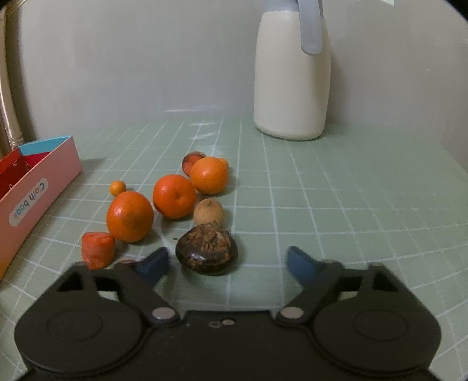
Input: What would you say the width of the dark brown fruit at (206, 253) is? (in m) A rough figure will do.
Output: The dark brown fruit at (206, 253): about 0.04 m.
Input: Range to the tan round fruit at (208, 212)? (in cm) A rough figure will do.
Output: 17 cm.
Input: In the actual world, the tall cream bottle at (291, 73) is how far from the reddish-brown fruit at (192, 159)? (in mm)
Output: Just about 194 mm.
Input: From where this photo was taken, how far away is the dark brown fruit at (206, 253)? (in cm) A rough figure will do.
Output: Roughly 14 cm from the viewpoint.
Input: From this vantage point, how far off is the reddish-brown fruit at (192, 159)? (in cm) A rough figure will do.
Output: Approximately 24 cm.
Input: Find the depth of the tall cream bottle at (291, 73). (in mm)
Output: About 268 mm.
